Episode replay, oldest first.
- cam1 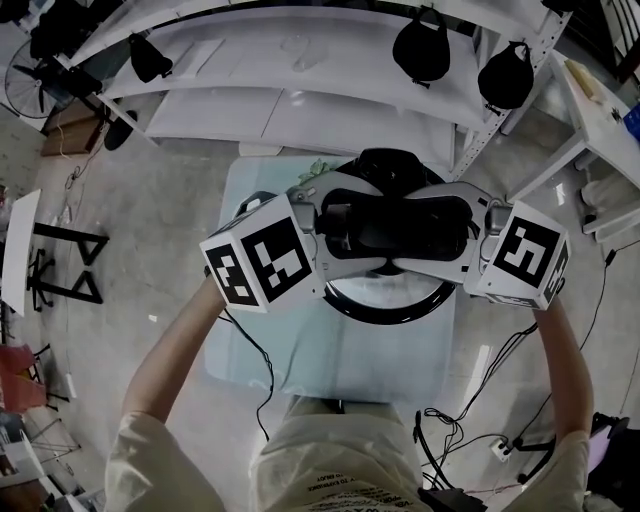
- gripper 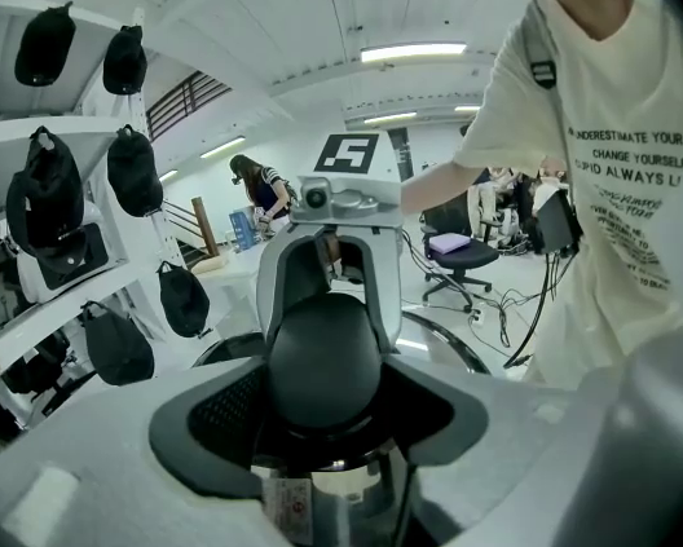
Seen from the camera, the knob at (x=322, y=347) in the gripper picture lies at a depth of 4.1 inches.
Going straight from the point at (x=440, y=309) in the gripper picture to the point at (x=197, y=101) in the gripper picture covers 190.4 inches.
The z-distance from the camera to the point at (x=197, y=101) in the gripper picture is 86.6 inches.
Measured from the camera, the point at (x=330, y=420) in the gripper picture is 3.1 inches away.
